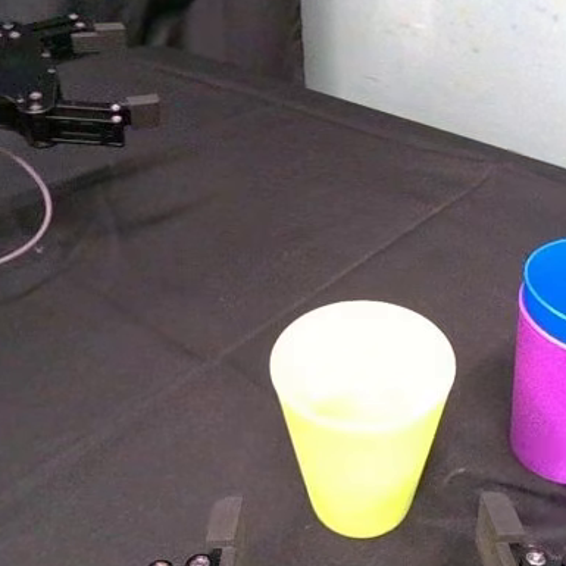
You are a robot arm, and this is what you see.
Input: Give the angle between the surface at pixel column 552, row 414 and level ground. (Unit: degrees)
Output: 84
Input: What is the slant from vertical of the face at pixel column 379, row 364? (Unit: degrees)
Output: 9
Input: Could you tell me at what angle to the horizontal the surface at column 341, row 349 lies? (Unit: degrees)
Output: 78
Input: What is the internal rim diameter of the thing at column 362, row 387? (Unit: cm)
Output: 5.8
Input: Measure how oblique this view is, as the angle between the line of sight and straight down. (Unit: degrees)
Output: 54
